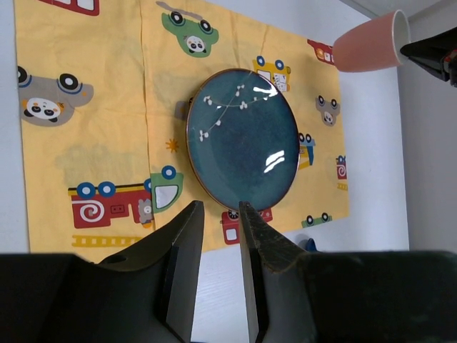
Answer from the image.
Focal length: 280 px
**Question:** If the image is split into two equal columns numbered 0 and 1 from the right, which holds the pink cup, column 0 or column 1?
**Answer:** Column 0

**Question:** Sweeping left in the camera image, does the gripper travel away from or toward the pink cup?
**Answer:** Away from

